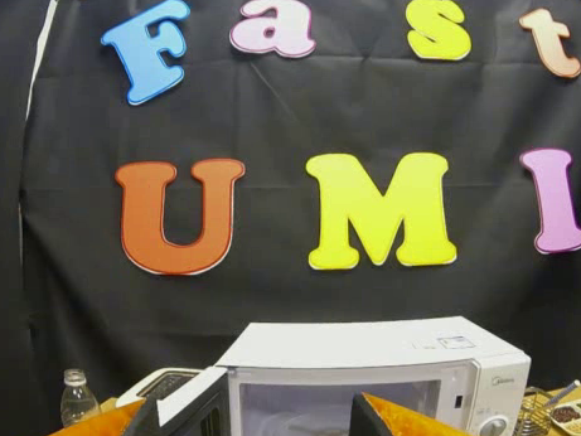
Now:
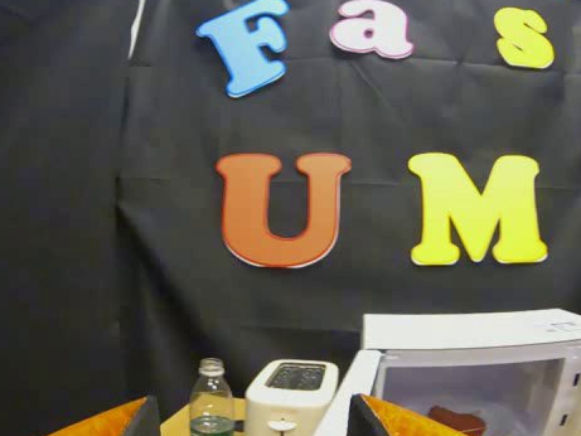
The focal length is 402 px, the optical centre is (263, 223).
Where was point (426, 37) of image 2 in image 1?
[330, 33]
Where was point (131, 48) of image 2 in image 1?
[38, 60]
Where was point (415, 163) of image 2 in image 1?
[313, 165]
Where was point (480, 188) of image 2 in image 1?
[382, 188]
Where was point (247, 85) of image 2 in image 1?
[146, 91]
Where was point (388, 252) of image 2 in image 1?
[286, 257]
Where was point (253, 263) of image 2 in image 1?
[152, 271]
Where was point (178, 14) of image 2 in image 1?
[85, 22]
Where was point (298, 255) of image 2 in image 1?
[193, 262]
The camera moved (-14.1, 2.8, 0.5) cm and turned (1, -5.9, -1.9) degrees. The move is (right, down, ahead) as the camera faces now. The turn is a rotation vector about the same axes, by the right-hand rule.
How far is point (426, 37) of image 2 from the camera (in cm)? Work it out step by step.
Same point in image 1: (330, 33)
Lens distortion: too large to triangulate
Depth ≈ 87.2 cm
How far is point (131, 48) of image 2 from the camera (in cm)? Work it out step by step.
Same point in image 1: (38, 60)
Lens distortion: too large to triangulate
Depth ≈ 94.9 cm
